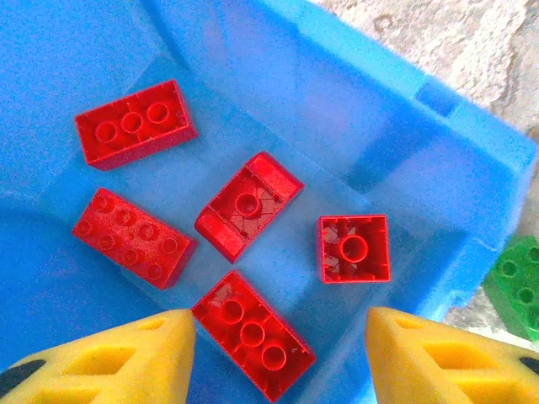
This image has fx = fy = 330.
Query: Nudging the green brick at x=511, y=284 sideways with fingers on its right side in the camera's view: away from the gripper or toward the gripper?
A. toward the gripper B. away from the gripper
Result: A.
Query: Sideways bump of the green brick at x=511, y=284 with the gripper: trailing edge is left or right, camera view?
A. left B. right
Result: A.
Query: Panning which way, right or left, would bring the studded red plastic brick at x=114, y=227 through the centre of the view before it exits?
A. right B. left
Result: B.
